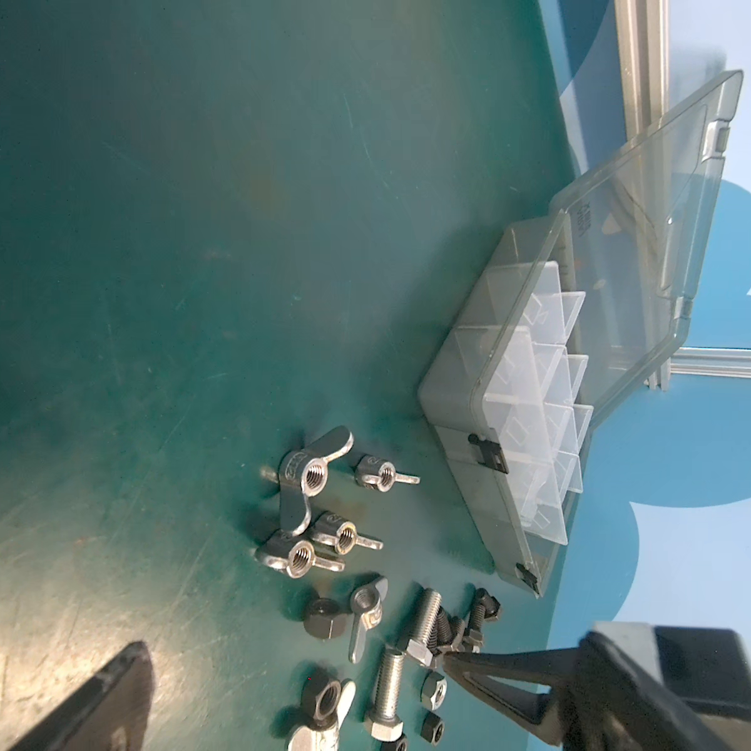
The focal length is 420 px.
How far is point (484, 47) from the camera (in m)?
0.293
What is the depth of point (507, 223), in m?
0.362
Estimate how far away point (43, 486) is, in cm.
12.8
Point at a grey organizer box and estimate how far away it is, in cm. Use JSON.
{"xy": [602, 225], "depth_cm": 37.8}
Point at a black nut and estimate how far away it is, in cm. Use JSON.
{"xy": [431, 726], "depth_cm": 35.7}
